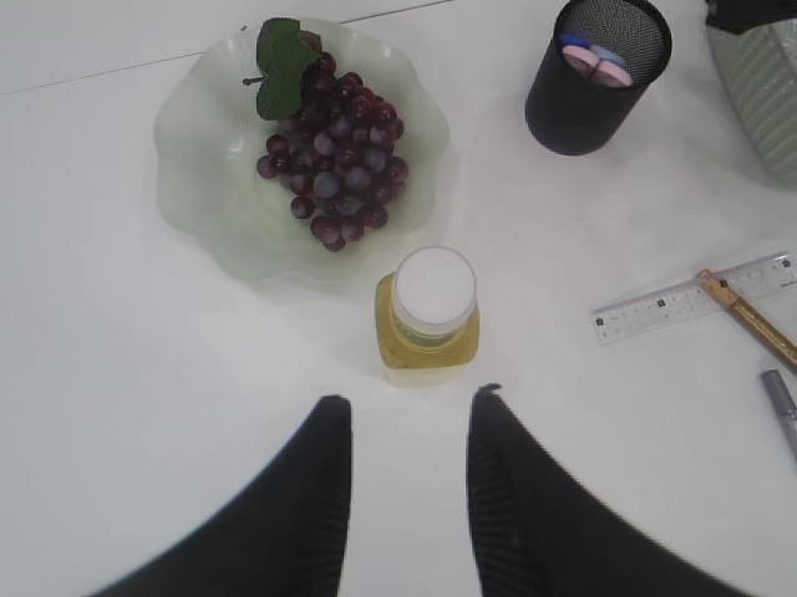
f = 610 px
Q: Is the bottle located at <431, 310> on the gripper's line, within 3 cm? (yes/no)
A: No
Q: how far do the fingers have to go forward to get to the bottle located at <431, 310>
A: About 153 mm
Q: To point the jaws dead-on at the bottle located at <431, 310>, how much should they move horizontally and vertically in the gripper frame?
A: Right 12 mm, down 41 mm
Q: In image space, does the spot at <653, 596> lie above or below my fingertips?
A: Below
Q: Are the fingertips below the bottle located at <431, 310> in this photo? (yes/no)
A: Yes
